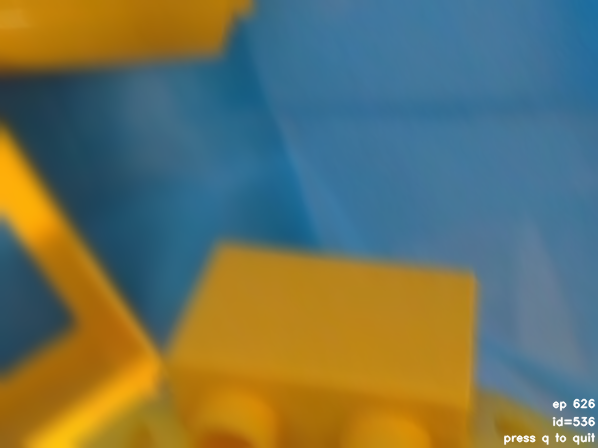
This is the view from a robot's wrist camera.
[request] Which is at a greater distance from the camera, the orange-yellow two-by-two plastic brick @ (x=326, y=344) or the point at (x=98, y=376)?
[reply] the point at (x=98, y=376)
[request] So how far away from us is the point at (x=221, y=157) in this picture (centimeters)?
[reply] 16 cm
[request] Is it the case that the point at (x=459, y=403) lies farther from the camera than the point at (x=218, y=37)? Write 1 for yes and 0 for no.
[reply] 0
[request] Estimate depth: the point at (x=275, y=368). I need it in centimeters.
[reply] 7 cm
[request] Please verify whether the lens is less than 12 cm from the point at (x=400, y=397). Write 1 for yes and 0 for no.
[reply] 1
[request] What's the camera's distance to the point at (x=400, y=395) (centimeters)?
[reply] 7 cm
